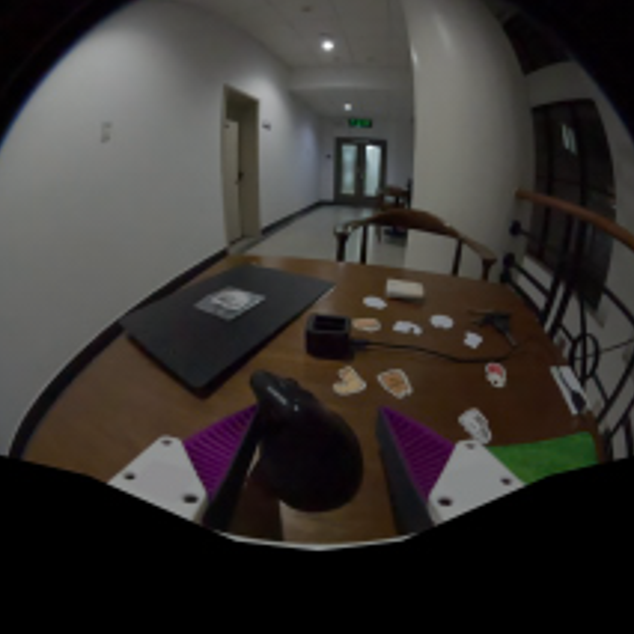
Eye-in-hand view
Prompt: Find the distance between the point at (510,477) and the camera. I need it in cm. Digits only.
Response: 6.4

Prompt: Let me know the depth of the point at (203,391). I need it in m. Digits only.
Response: 0.246

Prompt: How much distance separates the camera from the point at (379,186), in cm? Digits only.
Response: 582.5

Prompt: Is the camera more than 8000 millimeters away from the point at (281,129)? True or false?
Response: False

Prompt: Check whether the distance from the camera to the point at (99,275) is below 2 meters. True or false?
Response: True

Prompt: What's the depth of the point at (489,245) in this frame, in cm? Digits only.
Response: 113.5

